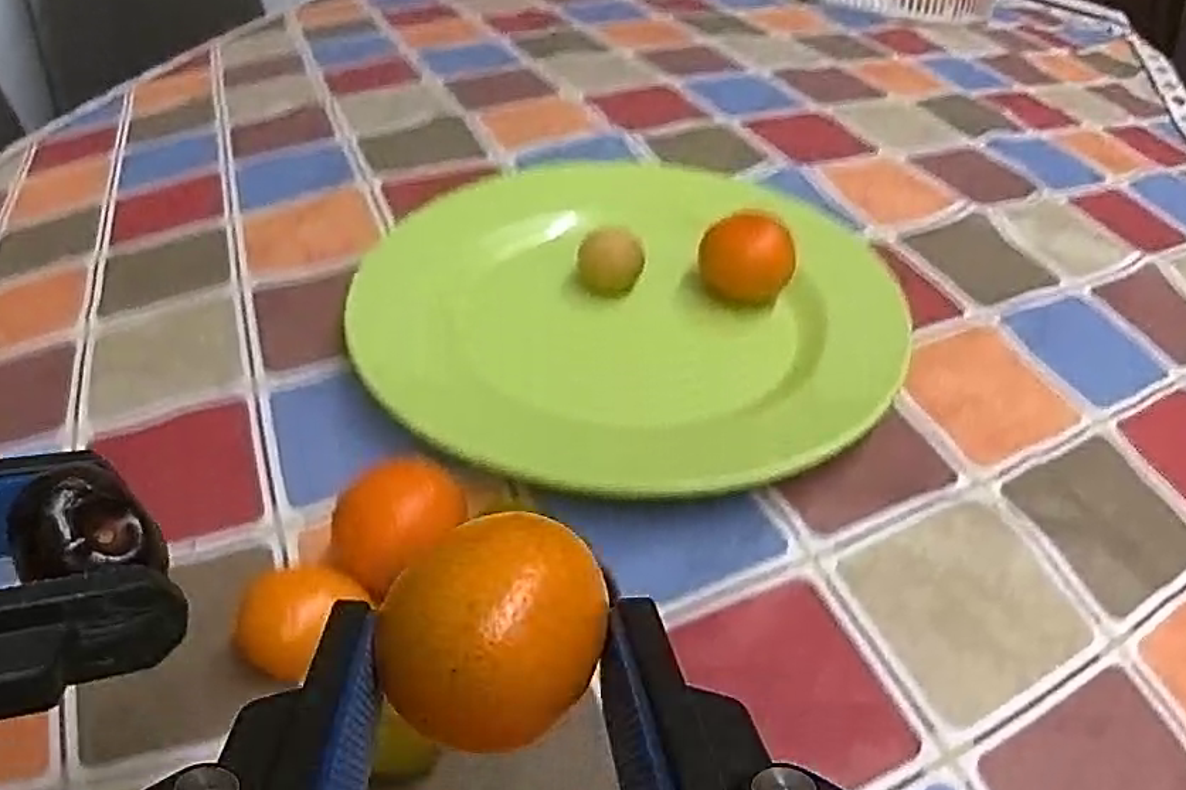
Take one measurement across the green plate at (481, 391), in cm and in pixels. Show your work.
Physical span ≈ 21.5 cm
Edges: (343, 329), (913, 329)
Span in pixels = 913 − 343 = 570 px
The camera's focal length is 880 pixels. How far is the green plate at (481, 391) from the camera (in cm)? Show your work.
Distance from the camera = focal length × physical span / span in pixels = 880 × 21.5 / 570 = 33.2 cm
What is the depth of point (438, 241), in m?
0.375
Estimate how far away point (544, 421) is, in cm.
29.1
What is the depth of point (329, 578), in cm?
22.5
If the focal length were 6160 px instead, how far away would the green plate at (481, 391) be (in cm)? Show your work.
Distance from the camera = focal length × physical span / span in pixels = 6160 × 21.5 / 570 = 232.4 cm
